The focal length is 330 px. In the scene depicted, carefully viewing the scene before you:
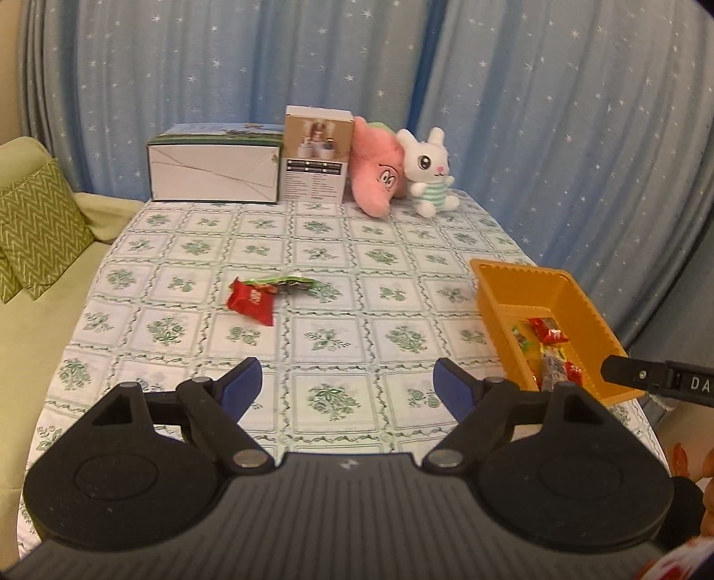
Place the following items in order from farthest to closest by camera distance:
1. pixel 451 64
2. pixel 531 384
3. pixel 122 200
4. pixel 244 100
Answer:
pixel 122 200, pixel 244 100, pixel 451 64, pixel 531 384

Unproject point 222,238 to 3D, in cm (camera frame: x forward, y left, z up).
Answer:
(51.9, 20.6, 7.1)

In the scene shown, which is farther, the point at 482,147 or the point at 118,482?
the point at 482,147

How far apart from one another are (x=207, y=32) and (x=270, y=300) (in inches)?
32.08

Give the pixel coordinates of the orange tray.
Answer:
(504, 286)

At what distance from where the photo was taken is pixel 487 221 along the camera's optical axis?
0.738 m

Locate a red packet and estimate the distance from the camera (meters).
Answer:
[251, 302], 0.383 meters

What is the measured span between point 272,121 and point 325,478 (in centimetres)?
98.7

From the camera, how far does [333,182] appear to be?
651 mm

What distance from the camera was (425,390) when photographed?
35.4 centimetres

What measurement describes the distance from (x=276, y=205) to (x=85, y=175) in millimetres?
1014

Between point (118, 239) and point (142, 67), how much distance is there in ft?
2.360

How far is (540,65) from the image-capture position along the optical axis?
66.4 cm

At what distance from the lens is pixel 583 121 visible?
704 mm

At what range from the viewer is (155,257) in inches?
17.88

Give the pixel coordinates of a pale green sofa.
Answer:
(40, 321)

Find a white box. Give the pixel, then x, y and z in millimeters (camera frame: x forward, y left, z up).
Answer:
(214, 172), at (578, 255, 210)

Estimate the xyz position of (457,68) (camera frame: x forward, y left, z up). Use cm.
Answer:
(67.2, -27.1, 52.9)

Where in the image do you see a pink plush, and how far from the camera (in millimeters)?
(377, 174), 651 millimeters

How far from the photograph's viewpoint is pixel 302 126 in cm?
57.2

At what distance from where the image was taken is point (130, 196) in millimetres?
1042

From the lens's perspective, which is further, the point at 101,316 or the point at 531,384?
the point at 101,316

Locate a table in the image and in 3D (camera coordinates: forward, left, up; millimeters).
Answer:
[339, 250], at (541, 14, 52)
